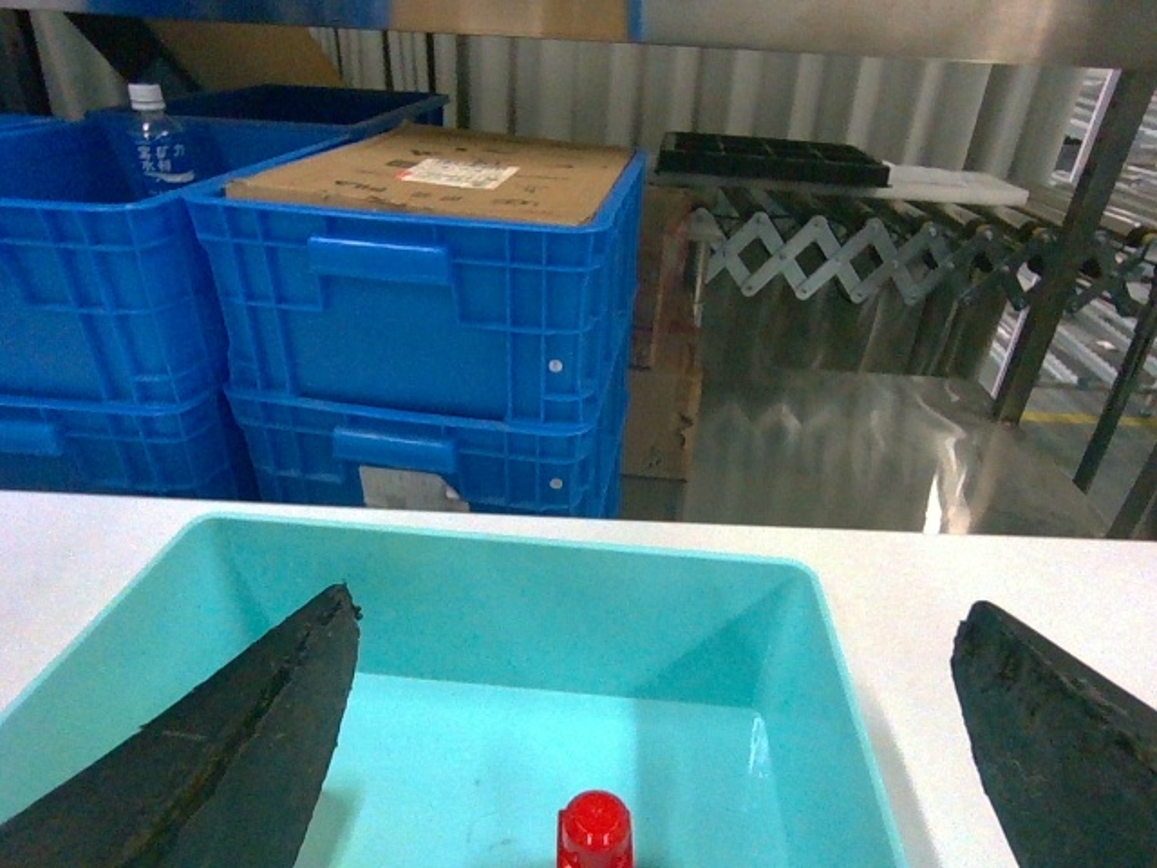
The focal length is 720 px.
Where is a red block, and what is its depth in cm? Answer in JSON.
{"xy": [595, 838], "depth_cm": 25.4}
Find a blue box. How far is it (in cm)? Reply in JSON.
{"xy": [545, 606], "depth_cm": 36.9}
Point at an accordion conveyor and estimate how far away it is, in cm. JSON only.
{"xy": [868, 245], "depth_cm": 137.7}
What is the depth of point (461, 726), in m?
0.38
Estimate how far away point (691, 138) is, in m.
1.66
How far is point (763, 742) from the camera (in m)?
0.37
